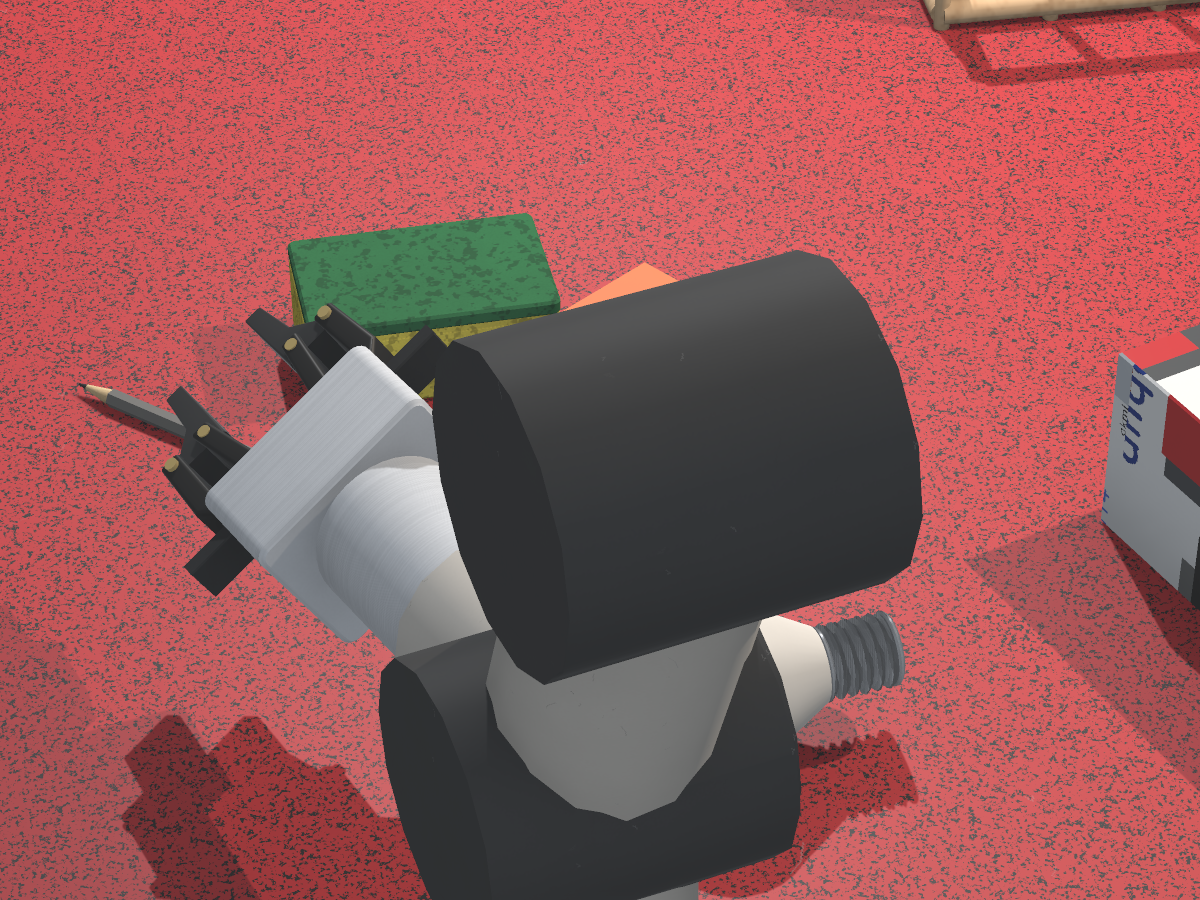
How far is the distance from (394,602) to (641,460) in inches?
11.95

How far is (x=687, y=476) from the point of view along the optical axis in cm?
72.5

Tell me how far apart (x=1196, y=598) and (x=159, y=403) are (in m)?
0.39

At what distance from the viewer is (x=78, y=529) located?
121.7cm

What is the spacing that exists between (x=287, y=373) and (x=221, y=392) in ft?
0.09

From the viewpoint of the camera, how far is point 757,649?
0.86 meters

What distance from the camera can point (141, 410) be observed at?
1.26 m

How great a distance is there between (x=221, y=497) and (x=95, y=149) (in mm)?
383

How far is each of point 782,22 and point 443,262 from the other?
0.28 m

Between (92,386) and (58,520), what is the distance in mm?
73

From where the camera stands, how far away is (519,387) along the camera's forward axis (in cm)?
72.4

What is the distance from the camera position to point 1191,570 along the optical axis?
1.17 metres

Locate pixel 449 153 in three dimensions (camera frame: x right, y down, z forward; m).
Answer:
(-0.062, -0.122, 1.409)

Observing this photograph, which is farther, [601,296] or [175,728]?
[601,296]

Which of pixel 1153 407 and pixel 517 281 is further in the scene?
pixel 517 281

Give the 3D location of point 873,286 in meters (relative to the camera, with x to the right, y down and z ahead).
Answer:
(0.106, -0.063, 1.332)

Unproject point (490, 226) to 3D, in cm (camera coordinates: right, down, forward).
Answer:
(-4.1, -8.4, 129.9)

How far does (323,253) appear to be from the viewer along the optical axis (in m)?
1.28

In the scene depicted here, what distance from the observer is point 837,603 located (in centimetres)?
118.2

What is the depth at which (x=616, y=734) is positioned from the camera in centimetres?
81.0
